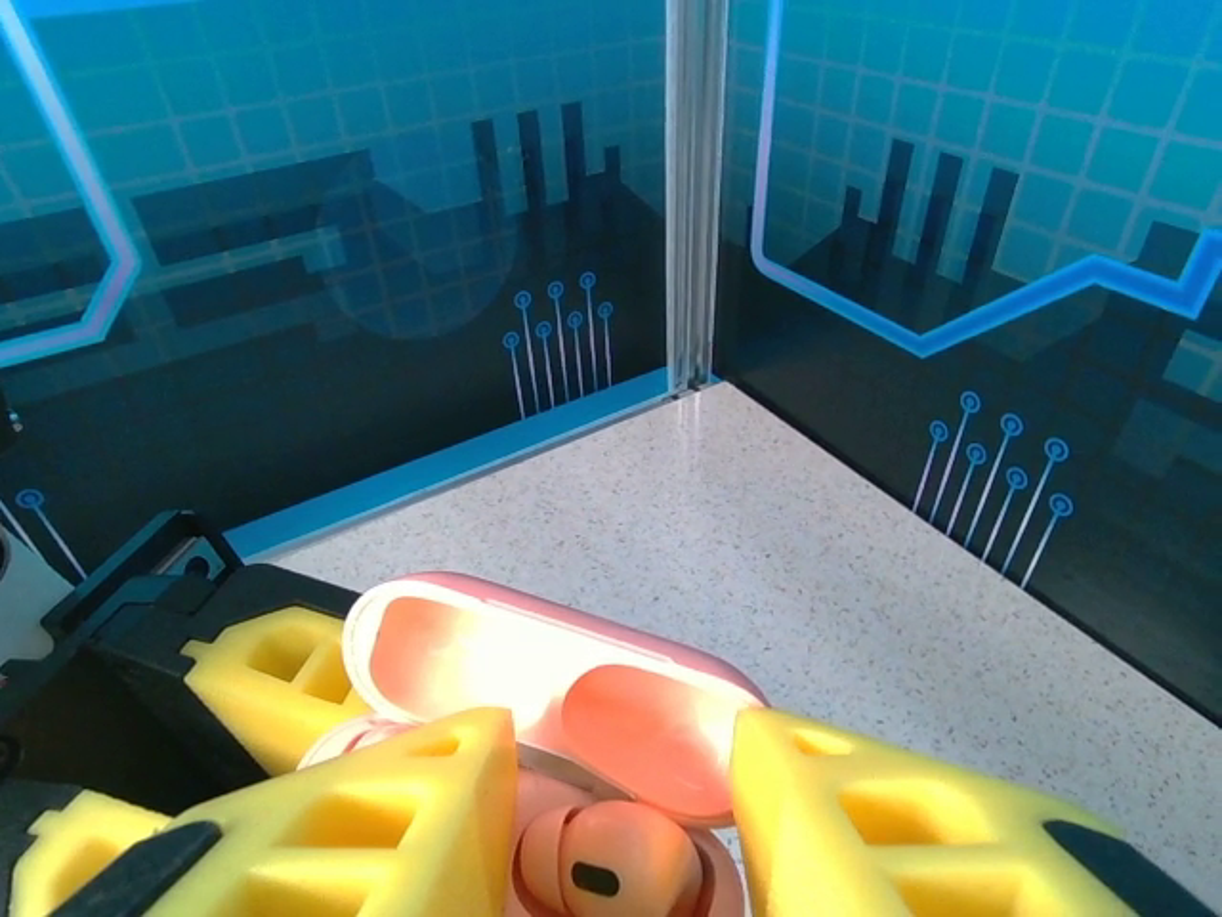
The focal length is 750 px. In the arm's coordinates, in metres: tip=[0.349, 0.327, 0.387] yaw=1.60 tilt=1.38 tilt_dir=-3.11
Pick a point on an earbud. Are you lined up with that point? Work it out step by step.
Earbud: at (604, 858)
Going straight down, the gripper lands at: (625, 754)
Offset right in the picture ≈ -0.002 m
Offset up in the picture ≈ -0.012 m
Picture right, in the arm's axes = (cos(yaw), sin(yaw)) = (cos(1.60), sin(1.60)) = (-0.029, 1.000)
Picture up, in the arm's axes = (-sin(yaw), cos(yaw)) = (-1.000, -0.029)
Move = offset right × picture right + offset up × picture up = -0.002 × (-0.029, 1.000) + (-0.012) × (-1.000, -0.029) = (0.012, -0.002) m
Target = tip + move = (0.349, 0.327) + (0.012, -0.002) = (0.361, 0.325) m
Length of the move = √(0.012² + (-0.002)²) = 0.012 m
Lined up (within 0.02 m)? 0.012 < 0.02, so yes
